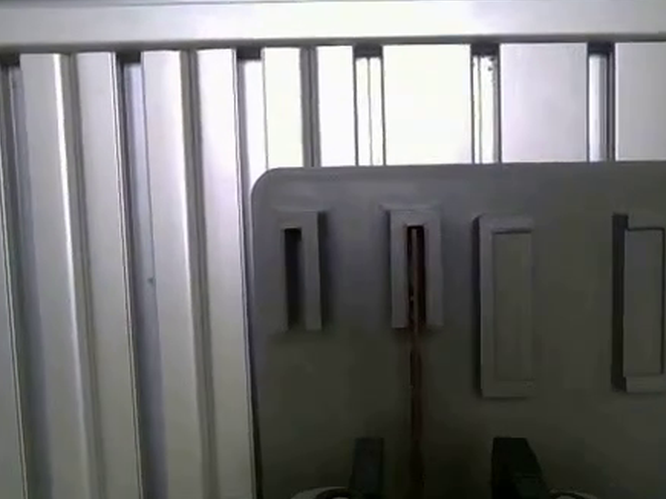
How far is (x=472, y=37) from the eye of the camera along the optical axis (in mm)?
201

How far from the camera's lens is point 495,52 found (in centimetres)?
20.3

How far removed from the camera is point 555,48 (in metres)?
0.20

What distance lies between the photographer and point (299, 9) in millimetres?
204

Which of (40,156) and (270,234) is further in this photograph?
(40,156)

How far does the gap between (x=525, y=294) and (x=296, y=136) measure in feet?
0.30

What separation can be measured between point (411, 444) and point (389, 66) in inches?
4.97

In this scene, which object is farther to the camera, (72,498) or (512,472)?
(72,498)

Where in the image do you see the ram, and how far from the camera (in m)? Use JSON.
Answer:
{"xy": [415, 343], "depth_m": 0.194}

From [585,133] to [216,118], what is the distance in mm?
124

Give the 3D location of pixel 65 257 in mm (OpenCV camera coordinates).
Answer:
(-90, 3, 213)

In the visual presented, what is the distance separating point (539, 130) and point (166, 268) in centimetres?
13.4

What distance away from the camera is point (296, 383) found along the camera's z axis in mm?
202

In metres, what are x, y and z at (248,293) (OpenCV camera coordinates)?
(-0.028, 0.015, 0.208)

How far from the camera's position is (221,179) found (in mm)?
208

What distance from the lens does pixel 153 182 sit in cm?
20.9

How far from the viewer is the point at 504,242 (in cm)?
19.0

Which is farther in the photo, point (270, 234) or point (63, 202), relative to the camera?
point (63, 202)
